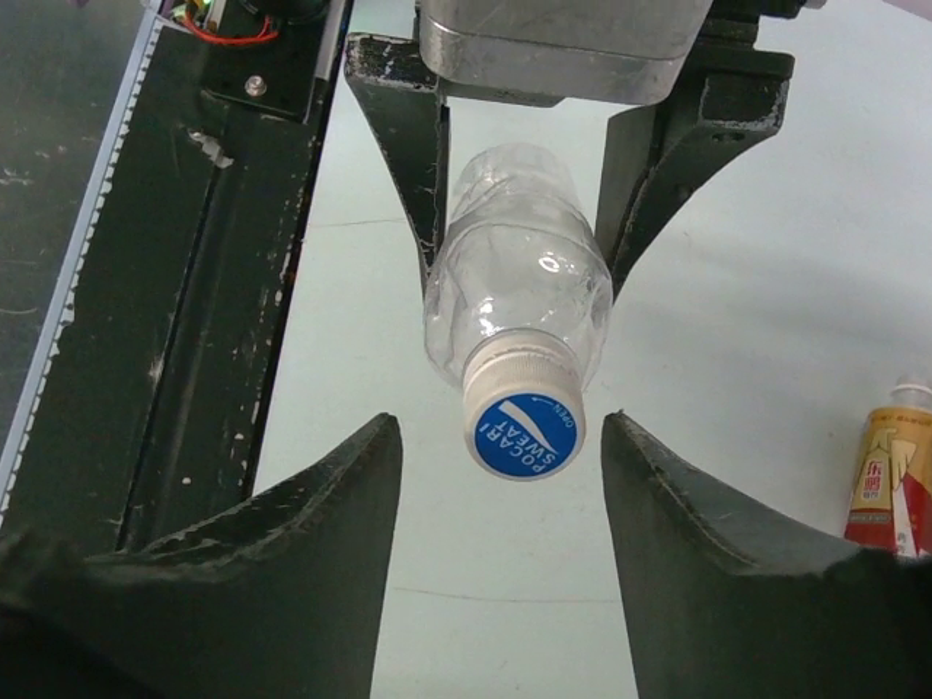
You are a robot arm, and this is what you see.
To hold on to the bottle at pixel (902, 510) with a single half-width crop, which side should I cut away, left or right?
=> left
For the quickest grab of the bottle at pixel (902, 510), should the gripper parked at the right or left edge of the picture be used?
=> right
